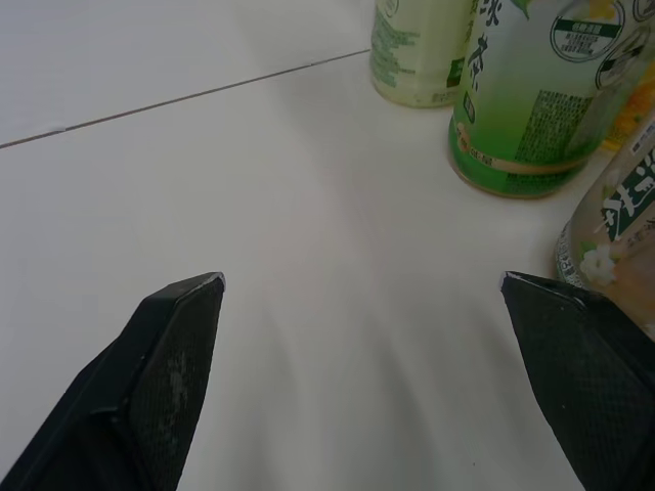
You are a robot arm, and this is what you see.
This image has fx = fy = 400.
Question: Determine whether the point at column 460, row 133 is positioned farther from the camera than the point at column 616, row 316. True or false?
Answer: true

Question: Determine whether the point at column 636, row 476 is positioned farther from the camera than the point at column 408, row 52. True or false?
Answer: false

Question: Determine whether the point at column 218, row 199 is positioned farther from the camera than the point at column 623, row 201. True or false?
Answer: true

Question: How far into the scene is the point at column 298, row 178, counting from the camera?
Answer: approx. 7.8 in

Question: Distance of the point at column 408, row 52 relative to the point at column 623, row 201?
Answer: approx. 4.8 in

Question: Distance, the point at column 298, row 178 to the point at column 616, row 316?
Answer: approx. 5.9 in

